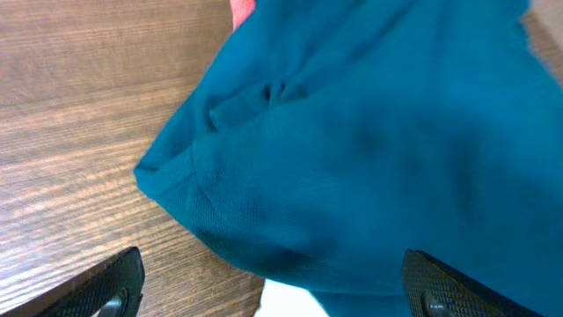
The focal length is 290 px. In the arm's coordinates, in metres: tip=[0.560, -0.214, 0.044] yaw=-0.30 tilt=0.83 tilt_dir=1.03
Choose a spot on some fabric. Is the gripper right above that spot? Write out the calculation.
Fabric: pixel (356, 145)
Where the gripper would land: (254, 264)
Gap right in the image ~ 0.055 m
Gap up in the image ~ 0.064 m
Image right, in the arm's axes = (cos(yaw), sin(yaw)) = (cos(-0.30), sin(-0.30)) = (0.955, -0.296)
Image up, in the arm's axes = (-sin(yaw), cos(yaw)) = (0.296, 0.955)
Move = gap right * image right + gap up * image up = 0.055 * (0.955, -0.296) + 0.064 * (0.296, 0.955) = (0.071, 0.045) m
Goal = tip + move = (0.560, -0.214) + (0.071, 0.045) = (0.631, -0.169) m
Length of the move = sqrt(0.071**2 + 0.045**2) = 0.084 m
Lined up (within 0.02 m)? 0.084 >= 0.02, so no
